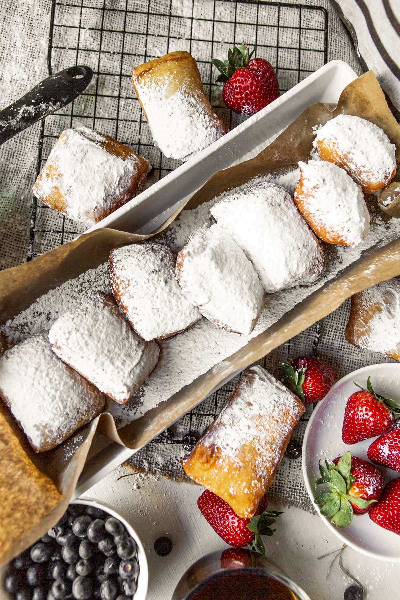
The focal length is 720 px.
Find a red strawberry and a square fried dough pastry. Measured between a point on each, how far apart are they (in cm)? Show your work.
Red strawberry: pixel (235, 522), depth ~ 41.2 cm
Square fried dough pastry: pixel (246, 441), depth ~ 40.3 cm
Difference in the image plane ~ 4.9 cm
Depth difference = 41.2 - 40.3 = 0.9 cm
Total distance = sqrt(difference in the image plane**2 + depth difference**2) = sqrt(4.9**2 + 0.9**2) = 5.0 cm
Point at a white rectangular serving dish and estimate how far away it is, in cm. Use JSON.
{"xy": [194, 177], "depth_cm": 41.2}
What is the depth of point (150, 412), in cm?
41.1
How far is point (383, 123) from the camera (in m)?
0.40
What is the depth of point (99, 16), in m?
0.45
